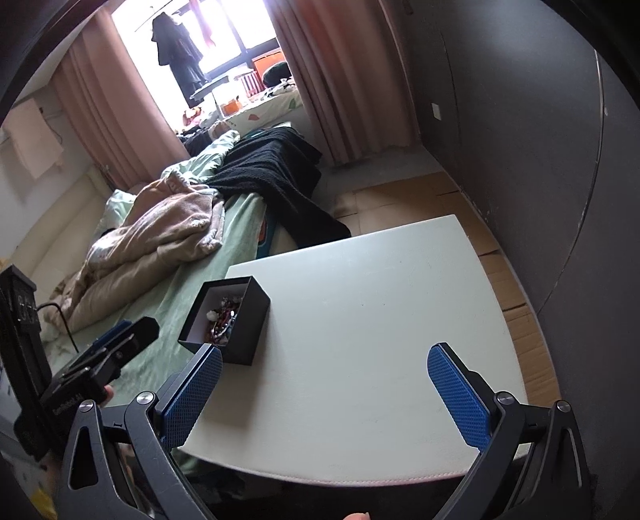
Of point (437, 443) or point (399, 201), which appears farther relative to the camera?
point (399, 201)

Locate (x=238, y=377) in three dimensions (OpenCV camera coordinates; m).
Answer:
(-0.116, 0.139, 0.303)

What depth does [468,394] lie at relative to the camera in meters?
0.069

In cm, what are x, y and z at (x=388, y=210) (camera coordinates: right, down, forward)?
(31.4, -31.2, 113.7)

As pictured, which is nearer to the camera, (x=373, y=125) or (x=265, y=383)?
(x=265, y=383)

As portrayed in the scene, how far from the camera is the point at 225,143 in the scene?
4.002 ft

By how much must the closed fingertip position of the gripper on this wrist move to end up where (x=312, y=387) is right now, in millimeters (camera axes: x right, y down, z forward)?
(-13, 93, 135)

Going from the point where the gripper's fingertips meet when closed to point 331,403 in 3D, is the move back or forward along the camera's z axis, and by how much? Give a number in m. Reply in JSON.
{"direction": "forward", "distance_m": 0.115}

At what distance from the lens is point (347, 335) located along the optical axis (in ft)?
0.972

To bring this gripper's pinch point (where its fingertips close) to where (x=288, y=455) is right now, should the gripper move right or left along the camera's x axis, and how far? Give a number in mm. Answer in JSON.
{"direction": "left", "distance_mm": 39}

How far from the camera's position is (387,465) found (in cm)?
17.9

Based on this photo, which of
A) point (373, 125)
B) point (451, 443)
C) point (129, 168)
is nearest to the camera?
point (451, 443)

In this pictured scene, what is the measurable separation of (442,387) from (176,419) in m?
0.106

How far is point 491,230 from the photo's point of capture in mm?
823

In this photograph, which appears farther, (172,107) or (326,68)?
(172,107)

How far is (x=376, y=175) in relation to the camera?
1.391 meters

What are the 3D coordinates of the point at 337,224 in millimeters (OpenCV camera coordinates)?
(59, -212, 1012)

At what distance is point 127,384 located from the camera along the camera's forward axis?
14.02 inches

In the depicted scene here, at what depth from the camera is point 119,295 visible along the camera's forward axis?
1.754 ft

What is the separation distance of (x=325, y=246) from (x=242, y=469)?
358mm

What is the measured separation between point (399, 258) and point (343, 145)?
1.367 m

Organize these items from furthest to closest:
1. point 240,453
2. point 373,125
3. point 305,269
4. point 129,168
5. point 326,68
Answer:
point 129,168, point 373,125, point 326,68, point 305,269, point 240,453

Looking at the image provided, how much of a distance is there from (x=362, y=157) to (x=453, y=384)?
5.565 ft

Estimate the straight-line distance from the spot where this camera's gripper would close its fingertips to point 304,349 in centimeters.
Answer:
18.5

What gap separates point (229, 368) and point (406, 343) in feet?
0.792

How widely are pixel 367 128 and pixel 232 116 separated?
3.080 ft

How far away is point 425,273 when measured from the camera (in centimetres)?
31.1
